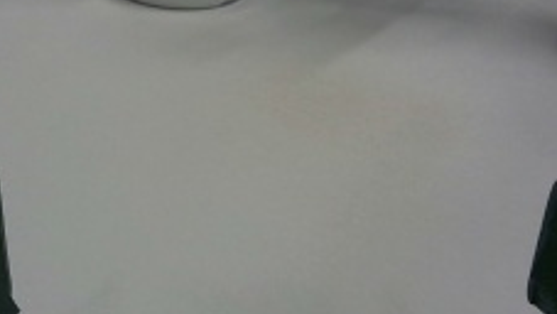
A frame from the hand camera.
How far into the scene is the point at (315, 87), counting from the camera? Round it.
I'd estimate 33 cm.

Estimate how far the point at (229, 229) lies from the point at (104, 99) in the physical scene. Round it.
approx 12 cm

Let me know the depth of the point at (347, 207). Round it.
Depth: 24 cm.

